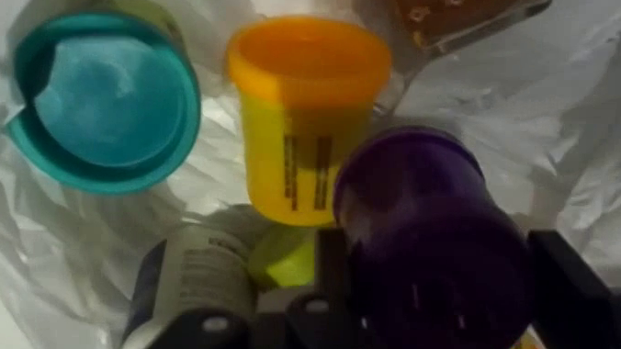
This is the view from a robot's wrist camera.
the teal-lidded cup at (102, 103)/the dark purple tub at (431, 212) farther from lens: The teal-lidded cup.
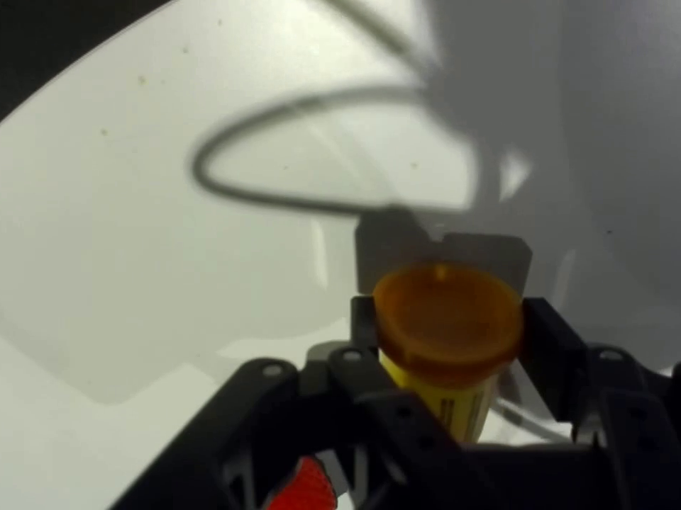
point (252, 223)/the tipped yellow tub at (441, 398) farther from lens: Point (252, 223).
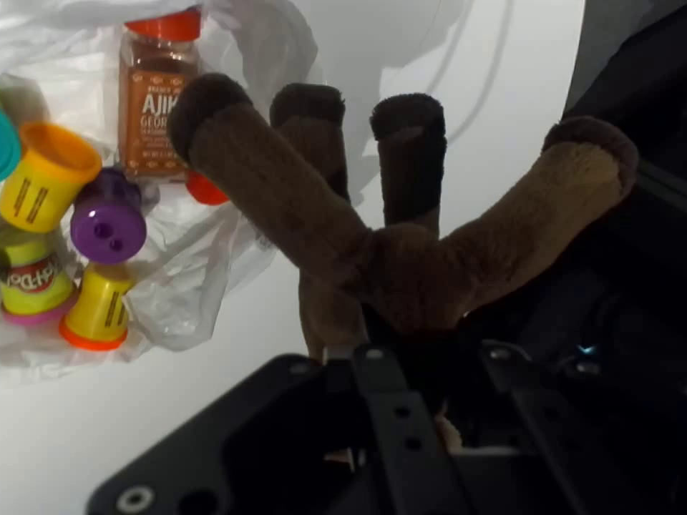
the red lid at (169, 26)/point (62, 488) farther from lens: Point (62, 488).
